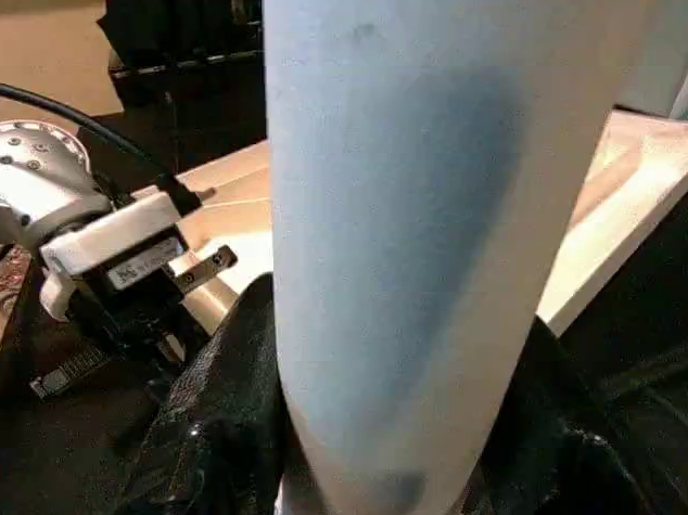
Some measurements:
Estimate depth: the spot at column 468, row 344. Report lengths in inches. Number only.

2

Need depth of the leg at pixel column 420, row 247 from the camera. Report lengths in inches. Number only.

2

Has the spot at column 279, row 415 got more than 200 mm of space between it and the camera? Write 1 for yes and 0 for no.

0

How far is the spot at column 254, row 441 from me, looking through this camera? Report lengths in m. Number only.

0.06

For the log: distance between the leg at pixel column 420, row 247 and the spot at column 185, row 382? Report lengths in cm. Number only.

4

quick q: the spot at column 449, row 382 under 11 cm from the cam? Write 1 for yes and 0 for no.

1

